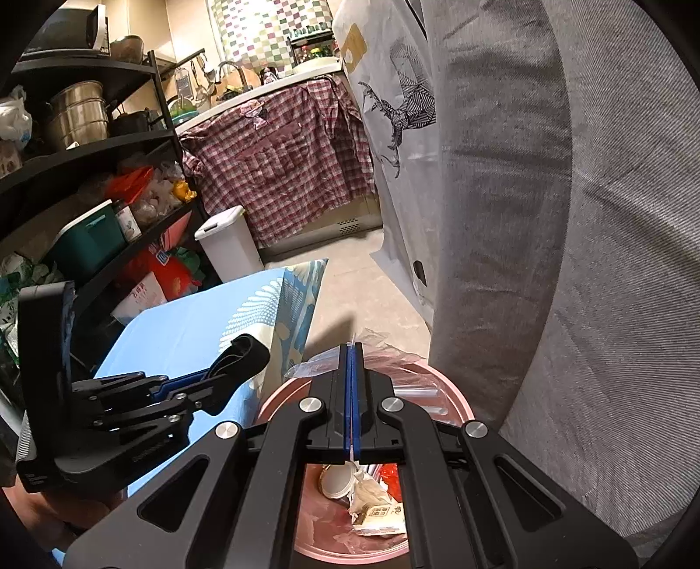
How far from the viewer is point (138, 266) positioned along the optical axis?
2.408 feet

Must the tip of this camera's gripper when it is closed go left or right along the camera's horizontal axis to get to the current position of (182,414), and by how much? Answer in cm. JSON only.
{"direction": "left", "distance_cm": 9.8}

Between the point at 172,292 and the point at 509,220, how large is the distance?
105.6 cm

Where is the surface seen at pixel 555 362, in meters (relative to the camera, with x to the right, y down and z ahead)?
(0.167, 0.061, 0.164)

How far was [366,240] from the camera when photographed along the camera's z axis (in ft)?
4.121

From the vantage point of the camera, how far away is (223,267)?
1.078 meters

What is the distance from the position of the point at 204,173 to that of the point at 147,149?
14.01 inches

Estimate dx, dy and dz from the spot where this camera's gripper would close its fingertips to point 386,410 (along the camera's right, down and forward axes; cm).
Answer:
(1.0, 0.2, -5.2)

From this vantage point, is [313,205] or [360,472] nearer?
[360,472]

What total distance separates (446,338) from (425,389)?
2.65 inches

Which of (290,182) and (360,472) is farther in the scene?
(290,182)

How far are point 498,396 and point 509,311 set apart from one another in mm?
124

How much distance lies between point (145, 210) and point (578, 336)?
1.185m

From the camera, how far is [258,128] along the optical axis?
966 millimetres

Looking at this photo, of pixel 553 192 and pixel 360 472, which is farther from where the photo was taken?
pixel 360 472

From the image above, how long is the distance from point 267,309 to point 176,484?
15.04 inches

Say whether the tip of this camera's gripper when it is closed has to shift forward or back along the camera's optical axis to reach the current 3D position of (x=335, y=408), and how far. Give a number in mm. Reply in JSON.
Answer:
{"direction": "back", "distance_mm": 47}

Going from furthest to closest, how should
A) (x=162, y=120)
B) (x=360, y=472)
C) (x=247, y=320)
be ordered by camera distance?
(x=162, y=120)
(x=247, y=320)
(x=360, y=472)

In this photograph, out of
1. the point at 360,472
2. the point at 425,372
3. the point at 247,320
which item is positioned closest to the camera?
the point at 425,372

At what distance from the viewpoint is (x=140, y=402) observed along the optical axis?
0.451 feet

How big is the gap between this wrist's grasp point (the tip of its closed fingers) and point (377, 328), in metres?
0.655

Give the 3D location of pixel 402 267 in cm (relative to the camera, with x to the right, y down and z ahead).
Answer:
(19.0, -7.0, 95.9)

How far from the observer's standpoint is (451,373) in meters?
0.300

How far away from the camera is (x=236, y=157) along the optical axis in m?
1.020

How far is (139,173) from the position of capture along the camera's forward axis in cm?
71.2

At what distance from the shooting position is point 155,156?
0.935 metres

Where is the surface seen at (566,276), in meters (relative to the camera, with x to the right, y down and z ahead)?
(0.153, -0.007, 0.143)
